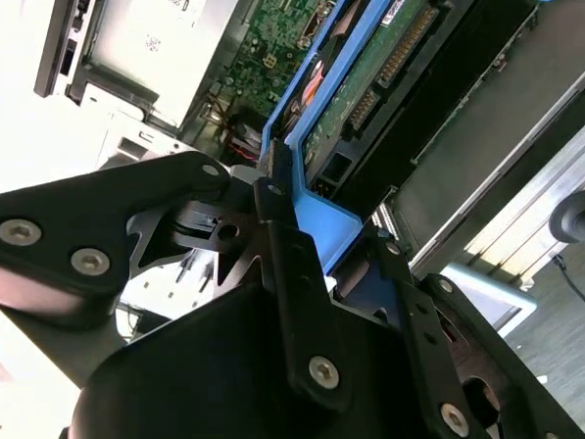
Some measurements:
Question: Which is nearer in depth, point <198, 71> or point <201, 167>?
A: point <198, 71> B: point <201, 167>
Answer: B: point <201, 167>

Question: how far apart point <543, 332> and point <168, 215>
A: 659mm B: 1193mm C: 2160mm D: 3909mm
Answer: C: 2160mm

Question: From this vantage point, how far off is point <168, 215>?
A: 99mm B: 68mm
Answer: A: 99mm

